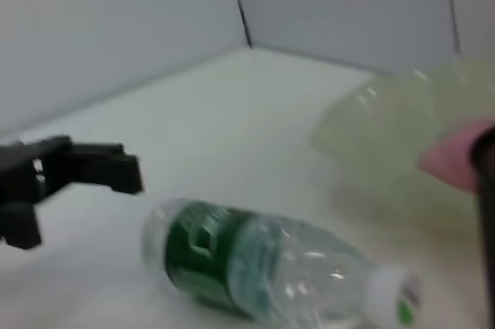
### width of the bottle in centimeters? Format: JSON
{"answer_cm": 6.0}

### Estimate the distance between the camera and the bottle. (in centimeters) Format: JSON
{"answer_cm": 38.5}

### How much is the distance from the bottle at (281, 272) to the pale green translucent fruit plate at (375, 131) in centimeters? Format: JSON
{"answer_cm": 20.8}

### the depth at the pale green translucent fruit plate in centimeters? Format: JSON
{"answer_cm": 55.3}

